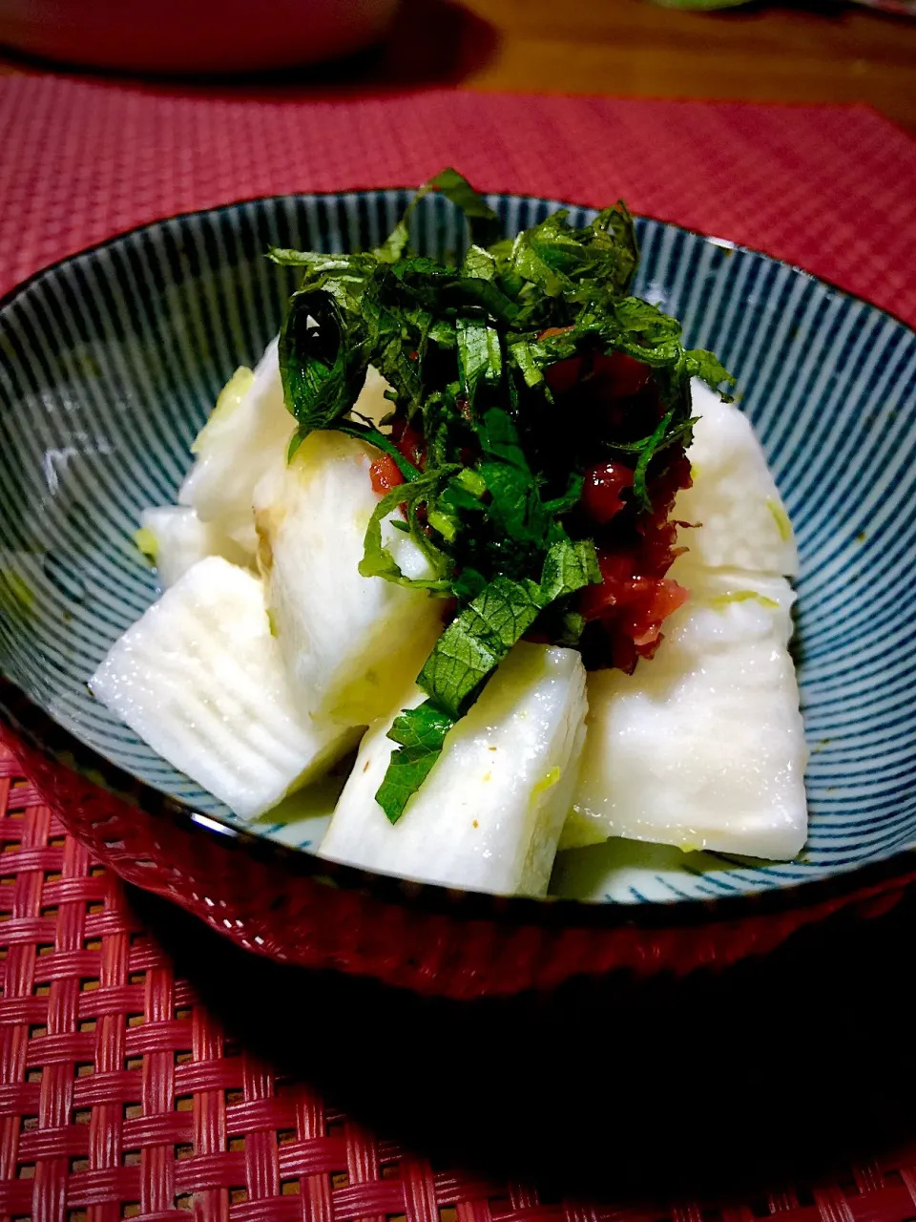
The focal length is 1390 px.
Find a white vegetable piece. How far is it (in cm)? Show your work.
Position in the image: (701, 731)
Edge pixels: (657, 841), (764, 577)
Size in pixels = sqrt((764 - 657)^2 + (841 - 577)^2) = 285 px
Real size ≈ 3.2 cm
Depth = focal length * real size / size in pixels = 1390 * 3.2 / 285 = 15.6 cm
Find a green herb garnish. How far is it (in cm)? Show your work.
Position in the image: (489, 423)
Edge pixels: (392, 819), (485, 203)
Size in pixels = sqrt((485 - 392)^2 + (819 - 203)^2) = 623 px
Real size ≈ 6.8 cm
Depth = focal length * real size / size in pixels = 1390 * 6.8 / 623 = 15.2 cm
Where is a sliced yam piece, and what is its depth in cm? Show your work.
Position in the image: (331, 588)
Edge pixels: (304, 441), (370, 720)
Size in pixels = sqrt((370 - 304)^2 + (720 - 441)^2) = 287 px
Real size ≈ 3.1 cm
Depth = focal length * real size / size in pixels = 1390 * 3.1 / 287 = 15.0 cm
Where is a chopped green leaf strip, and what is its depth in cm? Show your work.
Position in the image: (479, 642)
Edge pixels: (432, 698), (528, 581)
Size in pixels = sqrt((528 - 432)^2 + (698 - 581)^2) = 151 px
Real size ≈ 1.5 cm
Depth = focal length * real size / size in pixels = 1390 * 1.5 / 151 = 13.8 cm
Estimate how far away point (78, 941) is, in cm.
14.8
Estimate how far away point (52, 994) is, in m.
0.14
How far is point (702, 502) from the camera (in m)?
0.17
